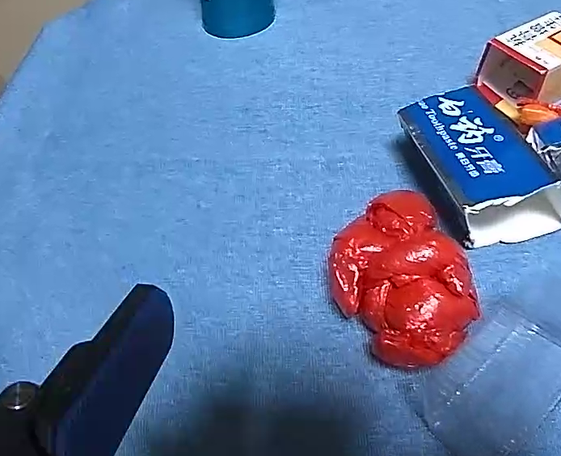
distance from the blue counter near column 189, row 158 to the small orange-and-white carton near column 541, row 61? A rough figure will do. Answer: 23 centimetres
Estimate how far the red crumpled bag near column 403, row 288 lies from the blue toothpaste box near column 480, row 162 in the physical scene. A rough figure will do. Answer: 8 centimetres
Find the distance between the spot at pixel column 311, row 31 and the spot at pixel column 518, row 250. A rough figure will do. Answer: 25 centimetres
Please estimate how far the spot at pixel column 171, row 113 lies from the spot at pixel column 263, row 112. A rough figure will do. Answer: 7 centimetres
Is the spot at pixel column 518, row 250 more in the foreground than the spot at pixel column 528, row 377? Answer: nope
